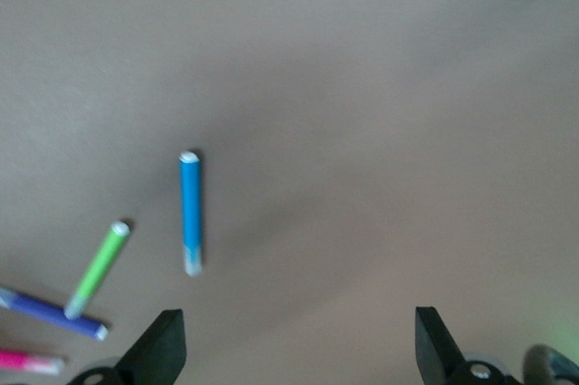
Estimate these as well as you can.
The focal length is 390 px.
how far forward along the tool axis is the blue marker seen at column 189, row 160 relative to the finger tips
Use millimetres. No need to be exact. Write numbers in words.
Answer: One hundred ninety-six millimetres.
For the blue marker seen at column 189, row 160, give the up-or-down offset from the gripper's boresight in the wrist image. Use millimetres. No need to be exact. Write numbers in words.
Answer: Up: forty-eight millimetres.
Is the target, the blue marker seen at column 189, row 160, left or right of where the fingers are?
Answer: Left.
